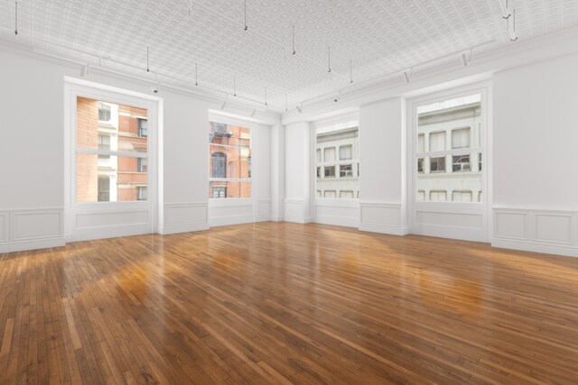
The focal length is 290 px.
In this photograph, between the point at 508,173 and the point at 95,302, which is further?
the point at 508,173

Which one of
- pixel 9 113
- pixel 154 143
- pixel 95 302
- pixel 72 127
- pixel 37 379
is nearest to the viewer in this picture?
pixel 37 379

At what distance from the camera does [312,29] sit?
4520 mm

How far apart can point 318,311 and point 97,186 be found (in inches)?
232

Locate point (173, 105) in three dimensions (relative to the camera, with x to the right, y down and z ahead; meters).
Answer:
(-2.82, -2.12, 7.11)

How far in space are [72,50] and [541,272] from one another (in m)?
7.83

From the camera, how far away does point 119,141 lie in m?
6.56

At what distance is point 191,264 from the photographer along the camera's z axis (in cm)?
419

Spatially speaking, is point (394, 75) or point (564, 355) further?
point (394, 75)

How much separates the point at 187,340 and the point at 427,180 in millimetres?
6211

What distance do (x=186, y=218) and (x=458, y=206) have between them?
630cm

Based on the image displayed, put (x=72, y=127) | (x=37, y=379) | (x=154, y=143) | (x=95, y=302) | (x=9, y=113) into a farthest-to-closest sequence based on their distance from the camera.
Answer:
(x=154, y=143) → (x=72, y=127) → (x=9, y=113) → (x=95, y=302) → (x=37, y=379)

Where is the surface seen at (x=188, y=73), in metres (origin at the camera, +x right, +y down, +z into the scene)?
(-2.17, -2.57, 6.27)

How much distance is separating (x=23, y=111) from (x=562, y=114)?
912 centimetres

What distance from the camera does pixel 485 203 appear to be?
5.83 metres

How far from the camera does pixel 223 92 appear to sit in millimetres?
7082

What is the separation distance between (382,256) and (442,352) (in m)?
2.77

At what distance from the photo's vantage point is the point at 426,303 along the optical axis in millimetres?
2762

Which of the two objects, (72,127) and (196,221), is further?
(196,221)

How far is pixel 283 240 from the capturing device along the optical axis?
616 cm

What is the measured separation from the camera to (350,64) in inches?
230

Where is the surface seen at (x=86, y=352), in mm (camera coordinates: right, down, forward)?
(-1355, 1068, 1940)

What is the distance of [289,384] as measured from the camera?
1616mm
